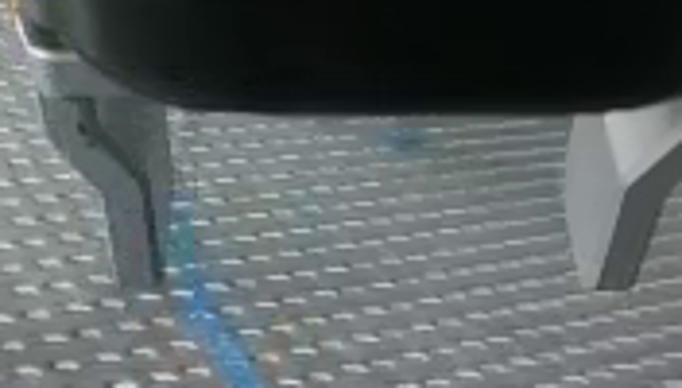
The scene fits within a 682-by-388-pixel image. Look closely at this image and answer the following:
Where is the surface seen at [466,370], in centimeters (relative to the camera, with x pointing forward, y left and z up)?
(44.8, -4.8, -6.7)

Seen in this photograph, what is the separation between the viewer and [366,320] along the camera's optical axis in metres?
0.461

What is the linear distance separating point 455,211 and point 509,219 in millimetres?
27

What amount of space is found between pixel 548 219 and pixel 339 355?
171mm

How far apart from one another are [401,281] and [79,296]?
13.6 cm

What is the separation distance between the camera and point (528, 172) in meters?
0.604

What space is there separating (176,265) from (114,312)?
0.138 ft

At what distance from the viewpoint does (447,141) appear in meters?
0.615

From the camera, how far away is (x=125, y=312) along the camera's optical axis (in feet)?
1.401

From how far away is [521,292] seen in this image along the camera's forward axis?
0.504 meters

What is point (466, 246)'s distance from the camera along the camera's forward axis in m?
0.526

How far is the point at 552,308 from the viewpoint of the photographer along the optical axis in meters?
0.500

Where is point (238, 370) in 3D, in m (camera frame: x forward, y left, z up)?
(0.415, 0.036, -0.063)

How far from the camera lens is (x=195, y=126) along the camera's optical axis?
56.5 cm

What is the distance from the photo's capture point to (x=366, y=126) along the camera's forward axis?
0.608 meters

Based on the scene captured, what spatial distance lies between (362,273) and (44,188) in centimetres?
13.7

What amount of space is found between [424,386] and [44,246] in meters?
0.154

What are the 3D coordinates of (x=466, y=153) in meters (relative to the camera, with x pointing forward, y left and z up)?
(0.608, -0.065, 0.021)
